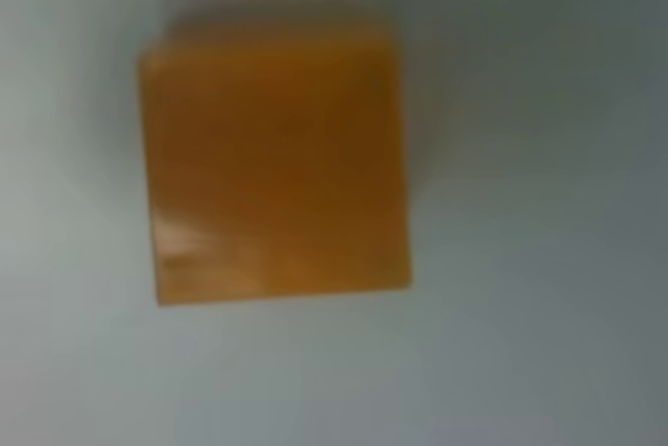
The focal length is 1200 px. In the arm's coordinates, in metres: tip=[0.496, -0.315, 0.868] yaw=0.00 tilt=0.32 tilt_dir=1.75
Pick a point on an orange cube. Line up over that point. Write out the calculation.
Orange cube: at (272, 123)
Going straight down, the gripper lands at: (336, 243)
Offset right in the picture: about -0.010 m
Offset up in the picture: about 0.019 m
Picture right, in the arm's axes = (cos(yaw), sin(yaw)) = (cos(0.00), sin(0.00)) = (1.000, 0.000)
Picture up, in the arm's axes = (-sin(yaw), cos(yaw)) = (0.000, 1.000)
Move = offset right * picture right + offset up * picture up = -0.010 * (1.000, 0.000) + 0.019 * (0.000, 1.000) = (-0.010, 0.019) m
Goal = tip + move = (0.496, -0.315) + (-0.010, 0.019) = (0.486, -0.296) m
Length of the move = sqrt((-0.010)^2 + 0.019^2) = 0.021 m
Lined up already (within 0.02 m)? 0.021 >= 0.02, so no
